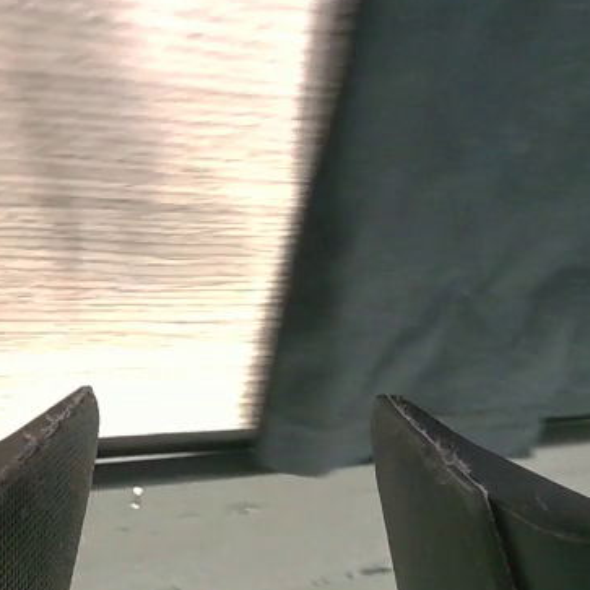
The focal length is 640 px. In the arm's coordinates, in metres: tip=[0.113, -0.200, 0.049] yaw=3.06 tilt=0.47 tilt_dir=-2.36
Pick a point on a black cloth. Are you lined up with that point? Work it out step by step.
Black cloth: at (535, 239)
Going straight down, the gripper lands at: (194, 325)
Error right in the image ≈ 0.112 m
Error up in the image ≈ 0.014 m
Image right, in the arm's axes = (cos(yaw), sin(yaw)) = (cos(3.06), sin(3.06)) = (-0.997, 0.082)
Image up, in the arm's axes = (-sin(yaw), cos(yaw)) = (-0.082, -0.997)
Move = error right · image right + error up · image up = 0.112 · (-0.997, 0.082) + 0.014 · (-0.082, -0.997) = (-0.113, -0.005) m
Target = tip + move = (0.113, -0.200) + (-0.113, -0.005) = (0.000, -0.205) m
Length of the move = √((-0.113)² + (-0.005)²) = 0.113 m
Lined up (within 0.02 m)? 0.113 ≥ 0.02, so no
